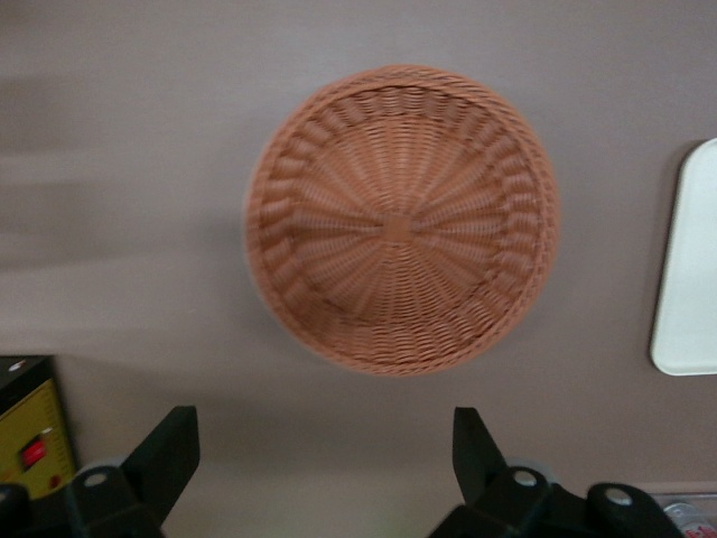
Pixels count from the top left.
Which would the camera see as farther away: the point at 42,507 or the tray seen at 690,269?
The tray seen at 690,269.
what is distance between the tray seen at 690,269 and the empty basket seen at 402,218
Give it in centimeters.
32.4 centimeters.
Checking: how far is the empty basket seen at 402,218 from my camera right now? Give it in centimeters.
45.0 centimeters.
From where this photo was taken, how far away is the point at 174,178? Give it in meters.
0.445 meters.
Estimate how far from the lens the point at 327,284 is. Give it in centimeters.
47.0 centimeters.
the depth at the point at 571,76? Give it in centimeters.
41.9 centimeters.
